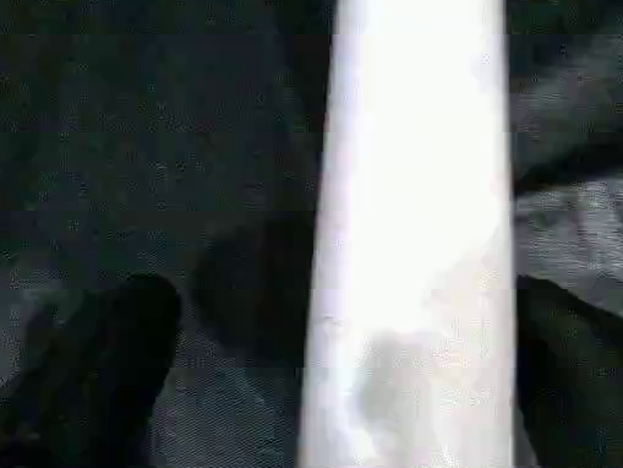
<question>What's the z-distance of the leg near (416, 262) from the camera, in cm?</question>
<answer>approx. 8.1 centimetres</answer>
<question>What's the z-distance of the point at (403, 254) from the camera, in cm?</question>
<answer>approx. 8.2 centimetres</answer>
<question>What's the z-distance of the point at (364, 211) from the camera, in cm?</question>
<answer>approx. 8.4 centimetres</answer>
<question>What's the z-distance of the point at (454, 90) from the camera, in cm?</question>
<answer>approx. 9.2 centimetres</answer>
<question>What's the z-distance of the point at (436, 289) from the camera, in cm?</question>
<answer>approx. 8.0 centimetres</answer>
<question>What's the z-distance of the point at (599, 267) from the camera, in cm?</question>
<answer>approx. 11.1 centimetres</answer>
